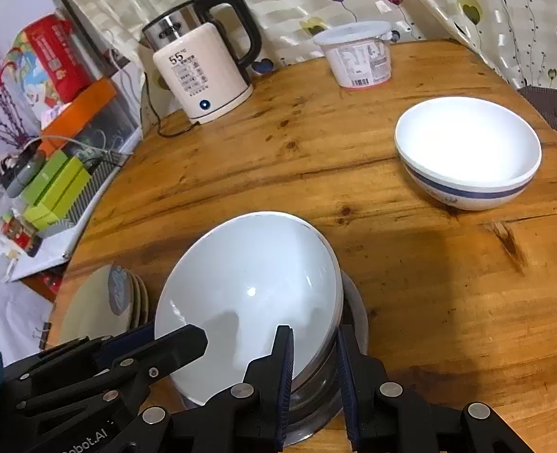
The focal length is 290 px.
**Question:** Need depth of the point at (88, 401) from the camera.
1: 1.4 inches 2: 3.0 inches 3: 13.9 inches 4: 6.4 inches
**Answer:** 2

**Question:** Where along the depth axis is the point at (522, 246), counting from the camera?
1: 6.1 inches 2: 3.7 inches 3: 2.3 inches 4: 1.4 inches
**Answer:** 1

**Question:** The point at (553, 265) is it farther from camera than the point at (118, 180)?
1: Yes 2: No
**Answer:** 2

**Question:** the depth at the point at (243, 331)?
1: 6.7 inches 2: 0.7 inches 3: 1.5 inches 4: 3.2 inches
**Answer:** 1

